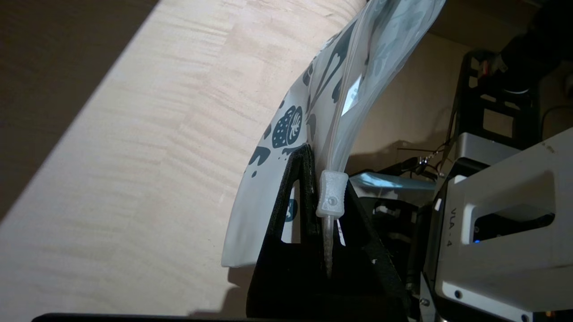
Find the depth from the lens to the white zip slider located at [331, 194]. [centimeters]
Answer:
9.4 cm
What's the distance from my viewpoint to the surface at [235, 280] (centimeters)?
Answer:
21.2 cm
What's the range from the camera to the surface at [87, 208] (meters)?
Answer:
0.213 m
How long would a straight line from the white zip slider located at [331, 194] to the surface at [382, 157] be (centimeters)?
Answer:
110.3 cm
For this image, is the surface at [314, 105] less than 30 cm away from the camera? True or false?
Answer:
true
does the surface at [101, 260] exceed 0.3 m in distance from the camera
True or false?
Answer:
false
